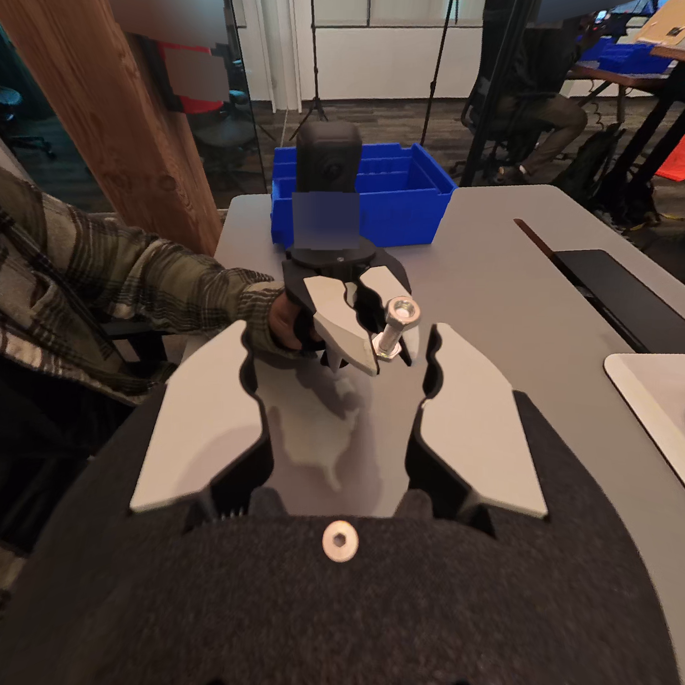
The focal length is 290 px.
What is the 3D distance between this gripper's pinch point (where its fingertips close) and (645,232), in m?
2.894

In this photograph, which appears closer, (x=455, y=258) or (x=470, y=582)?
(x=470, y=582)

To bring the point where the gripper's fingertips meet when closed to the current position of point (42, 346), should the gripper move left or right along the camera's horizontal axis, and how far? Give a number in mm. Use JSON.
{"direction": "left", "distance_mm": 273}

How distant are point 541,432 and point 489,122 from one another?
1.401 metres

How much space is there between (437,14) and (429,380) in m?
5.607

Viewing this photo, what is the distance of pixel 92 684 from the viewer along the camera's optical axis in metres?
0.036

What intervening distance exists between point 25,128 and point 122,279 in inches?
170.98

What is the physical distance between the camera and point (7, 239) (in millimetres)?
271

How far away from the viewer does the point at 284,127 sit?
342.7 centimetres

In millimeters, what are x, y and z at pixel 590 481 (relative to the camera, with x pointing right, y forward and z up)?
(55, 64, -31)

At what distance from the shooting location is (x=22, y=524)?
0.233 metres

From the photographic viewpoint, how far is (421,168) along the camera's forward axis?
21.78 inches

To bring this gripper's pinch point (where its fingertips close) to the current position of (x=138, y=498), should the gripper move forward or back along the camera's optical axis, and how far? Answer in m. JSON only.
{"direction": "back", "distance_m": 0.085}

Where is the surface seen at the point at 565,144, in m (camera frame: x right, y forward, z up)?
(1.498, 1.933, 1.333)

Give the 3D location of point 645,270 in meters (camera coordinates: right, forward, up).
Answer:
(0.510, 0.483, 0.120)

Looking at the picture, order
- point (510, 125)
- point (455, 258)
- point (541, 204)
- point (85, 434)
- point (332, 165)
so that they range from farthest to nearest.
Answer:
point (510, 125) > point (541, 204) > point (455, 258) > point (85, 434) > point (332, 165)

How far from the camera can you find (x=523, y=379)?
1.135ft

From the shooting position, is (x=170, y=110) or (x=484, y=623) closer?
(x=484, y=623)

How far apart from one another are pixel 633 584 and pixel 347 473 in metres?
0.248

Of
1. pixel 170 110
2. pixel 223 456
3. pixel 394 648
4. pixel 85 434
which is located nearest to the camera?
pixel 394 648

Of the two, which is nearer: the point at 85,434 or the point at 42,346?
the point at 42,346

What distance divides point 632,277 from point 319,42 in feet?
16.297

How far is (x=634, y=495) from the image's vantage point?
267 mm

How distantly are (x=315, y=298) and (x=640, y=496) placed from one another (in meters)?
0.348

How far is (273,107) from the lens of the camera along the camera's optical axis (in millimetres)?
3859

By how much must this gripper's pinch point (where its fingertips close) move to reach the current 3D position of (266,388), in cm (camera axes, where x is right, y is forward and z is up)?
(-8.9, 19.3, -6.3)

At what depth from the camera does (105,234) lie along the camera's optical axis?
341 millimetres
